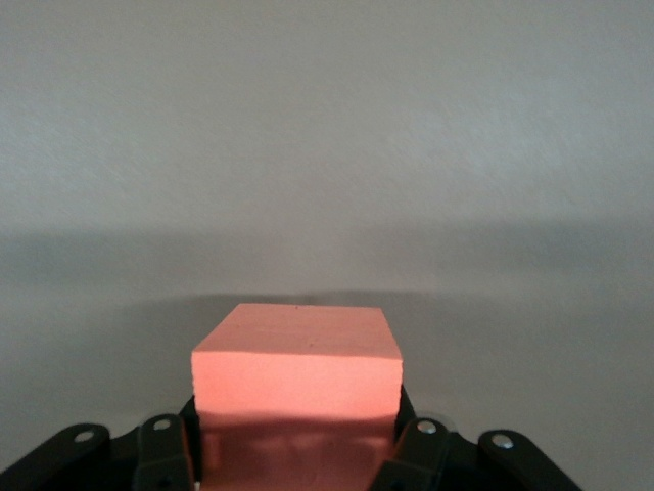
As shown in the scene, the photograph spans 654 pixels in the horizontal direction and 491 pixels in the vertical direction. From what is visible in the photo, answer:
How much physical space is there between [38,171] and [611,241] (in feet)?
1.11

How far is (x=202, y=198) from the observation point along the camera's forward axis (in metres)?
0.22

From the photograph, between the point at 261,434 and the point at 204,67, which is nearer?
the point at 261,434

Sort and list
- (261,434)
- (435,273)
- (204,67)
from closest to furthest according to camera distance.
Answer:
1. (261,434)
2. (204,67)
3. (435,273)

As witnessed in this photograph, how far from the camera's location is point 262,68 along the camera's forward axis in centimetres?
21.7

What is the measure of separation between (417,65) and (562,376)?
214 mm

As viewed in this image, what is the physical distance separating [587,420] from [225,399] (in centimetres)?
25.6

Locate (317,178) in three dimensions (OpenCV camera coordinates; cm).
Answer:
(-0.7, -4.1, 22.7)

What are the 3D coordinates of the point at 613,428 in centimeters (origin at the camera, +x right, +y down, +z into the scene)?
(18.8, 11.8, 26.1)

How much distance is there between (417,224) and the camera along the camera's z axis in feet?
0.77

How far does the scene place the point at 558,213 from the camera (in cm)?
24.0

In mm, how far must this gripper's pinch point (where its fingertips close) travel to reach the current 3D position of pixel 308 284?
81

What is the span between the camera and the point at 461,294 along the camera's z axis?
242mm

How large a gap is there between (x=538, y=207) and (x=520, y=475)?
0.606 ft

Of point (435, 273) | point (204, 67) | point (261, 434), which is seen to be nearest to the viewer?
point (261, 434)

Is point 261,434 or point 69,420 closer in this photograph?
point 261,434

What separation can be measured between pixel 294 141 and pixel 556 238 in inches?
6.65

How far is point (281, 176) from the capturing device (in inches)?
8.86

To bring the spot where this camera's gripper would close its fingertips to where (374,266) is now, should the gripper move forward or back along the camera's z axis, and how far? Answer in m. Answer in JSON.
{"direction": "forward", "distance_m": 0.071}

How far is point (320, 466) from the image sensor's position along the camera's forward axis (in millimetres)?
119

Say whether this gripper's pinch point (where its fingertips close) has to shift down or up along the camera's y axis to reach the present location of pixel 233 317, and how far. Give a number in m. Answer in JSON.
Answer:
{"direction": "up", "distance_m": 0.037}

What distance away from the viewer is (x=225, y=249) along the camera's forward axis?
0.748 ft

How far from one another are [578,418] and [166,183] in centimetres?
29.8

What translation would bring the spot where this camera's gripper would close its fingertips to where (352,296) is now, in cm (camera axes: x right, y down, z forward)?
(2.3, -3.5, 7.2)

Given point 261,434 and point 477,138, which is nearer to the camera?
point 261,434

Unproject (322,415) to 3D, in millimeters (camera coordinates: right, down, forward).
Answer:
(-2, 49, 116)

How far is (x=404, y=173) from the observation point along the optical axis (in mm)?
230
